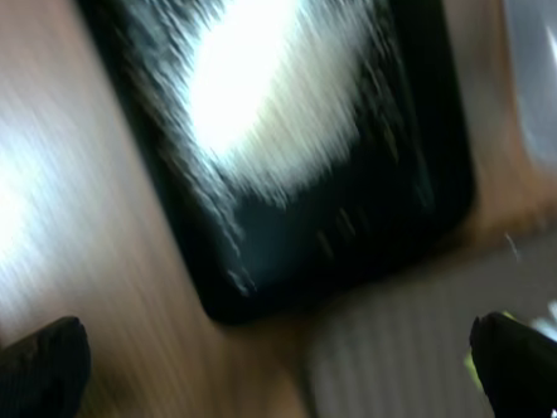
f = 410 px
Operator: How far is the black tray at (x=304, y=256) from the end effector fingertips in meters? Format: JSON
Robot: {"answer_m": 0.187}
